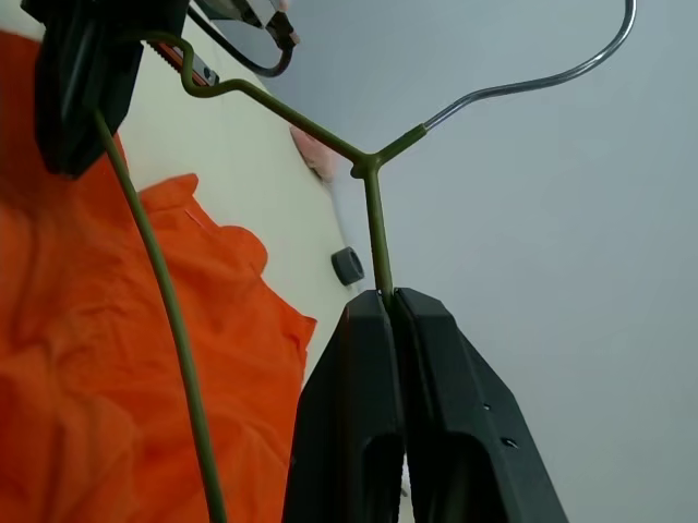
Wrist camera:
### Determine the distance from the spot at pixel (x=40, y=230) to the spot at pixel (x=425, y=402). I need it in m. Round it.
0.23 m

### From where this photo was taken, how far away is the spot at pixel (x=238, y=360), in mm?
340 mm

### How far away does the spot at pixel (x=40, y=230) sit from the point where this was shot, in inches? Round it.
8 in

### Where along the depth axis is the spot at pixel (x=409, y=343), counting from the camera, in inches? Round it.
3 in

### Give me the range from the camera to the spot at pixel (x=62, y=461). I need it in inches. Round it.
7 in

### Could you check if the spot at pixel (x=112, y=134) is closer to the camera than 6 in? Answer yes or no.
No

